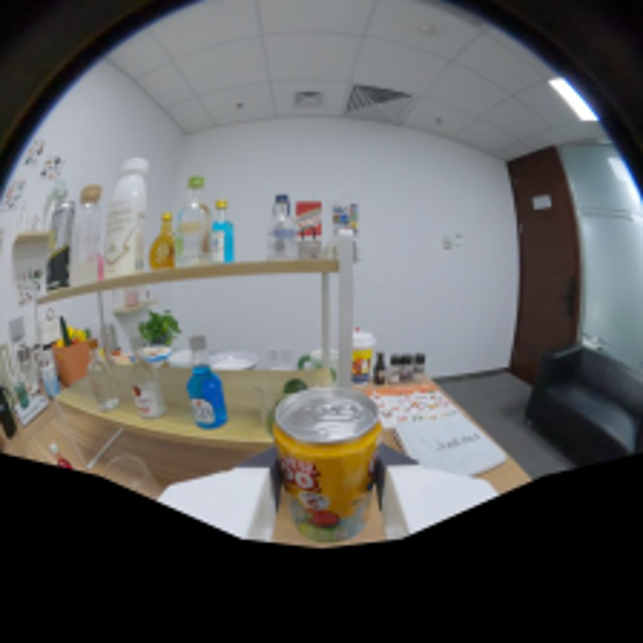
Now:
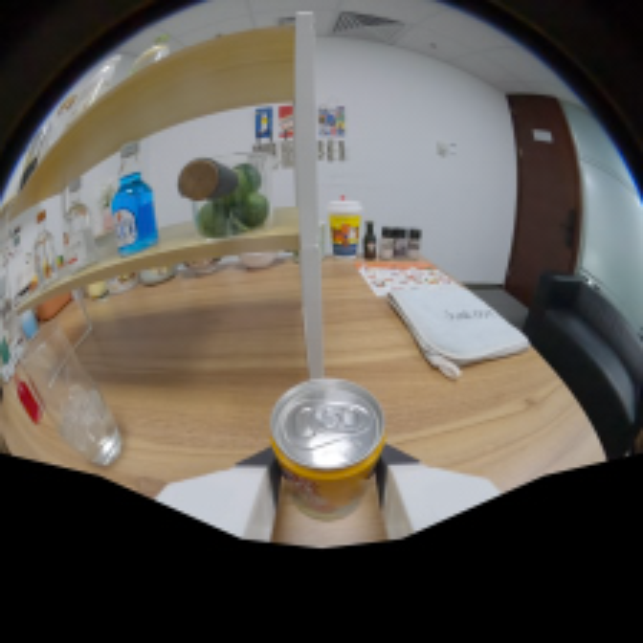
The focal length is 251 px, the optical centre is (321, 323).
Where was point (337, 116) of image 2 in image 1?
[350, 215]
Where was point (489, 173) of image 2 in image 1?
[492, 260]
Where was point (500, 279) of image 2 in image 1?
[506, 364]
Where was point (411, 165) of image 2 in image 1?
[419, 263]
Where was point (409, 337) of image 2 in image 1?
hidden
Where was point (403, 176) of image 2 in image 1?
[411, 276]
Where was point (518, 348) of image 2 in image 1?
[496, 464]
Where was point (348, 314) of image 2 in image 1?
hidden
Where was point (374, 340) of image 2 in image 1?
hidden
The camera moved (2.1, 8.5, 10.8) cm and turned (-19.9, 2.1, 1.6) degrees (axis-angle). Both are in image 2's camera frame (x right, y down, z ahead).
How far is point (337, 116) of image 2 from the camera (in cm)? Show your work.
Same point in image 1: (350, 215)
Lens distortion: too large to triangulate
Depth by eye ≈ 141.2 cm
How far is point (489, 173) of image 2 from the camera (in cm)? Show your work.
Same point in image 1: (492, 260)
Lens distortion: too large to triangulate
Depth by eye ≈ 167.7 cm
